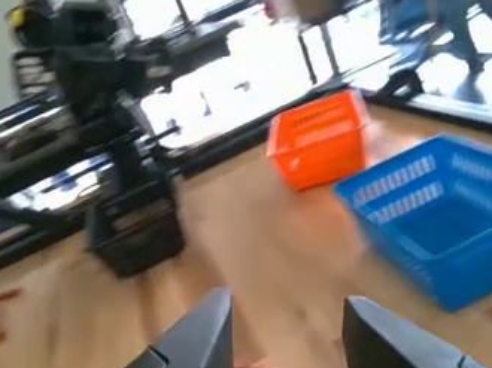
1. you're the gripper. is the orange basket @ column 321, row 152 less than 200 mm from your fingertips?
Nope
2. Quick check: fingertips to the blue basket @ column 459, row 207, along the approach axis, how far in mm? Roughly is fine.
294 mm
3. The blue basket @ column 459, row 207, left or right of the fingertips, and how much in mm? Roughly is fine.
161 mm right
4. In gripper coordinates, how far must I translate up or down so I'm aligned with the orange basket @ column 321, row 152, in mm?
52 mm down
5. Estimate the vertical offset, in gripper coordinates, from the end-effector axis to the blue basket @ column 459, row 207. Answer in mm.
70 mm down
